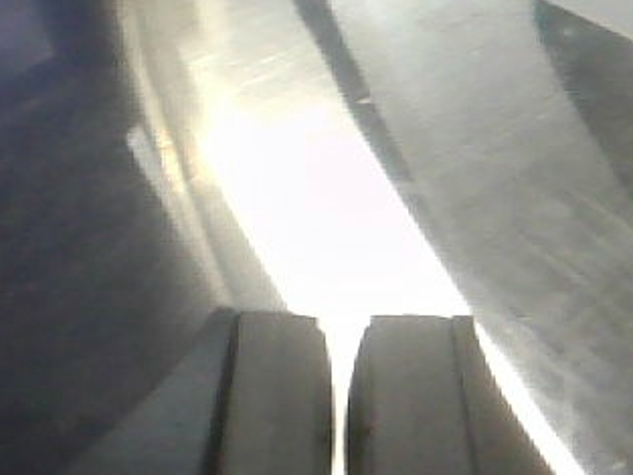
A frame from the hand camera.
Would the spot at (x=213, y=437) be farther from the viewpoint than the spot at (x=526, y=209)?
no

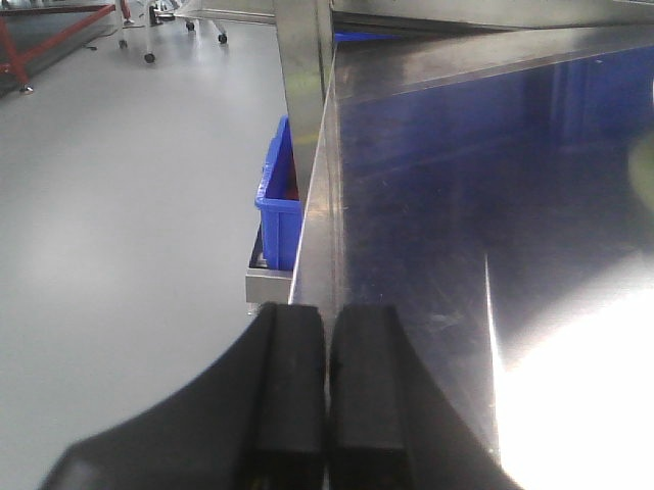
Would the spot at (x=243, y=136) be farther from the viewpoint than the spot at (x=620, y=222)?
yes

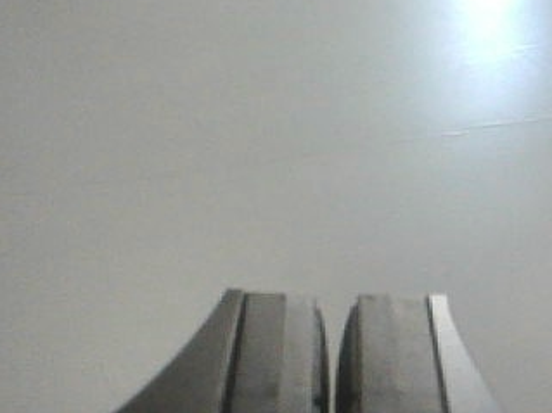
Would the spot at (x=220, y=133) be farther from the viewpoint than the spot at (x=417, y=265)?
yes

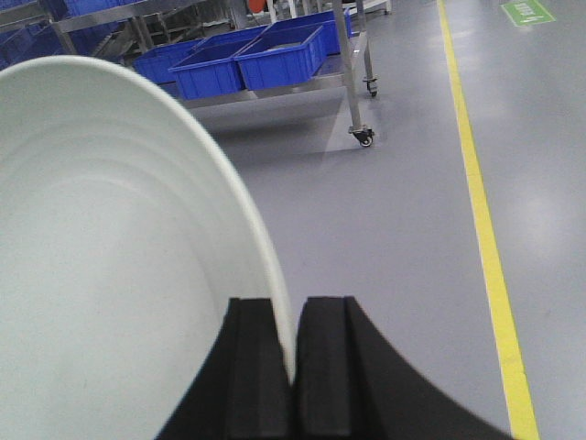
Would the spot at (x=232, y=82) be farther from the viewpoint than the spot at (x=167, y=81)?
no

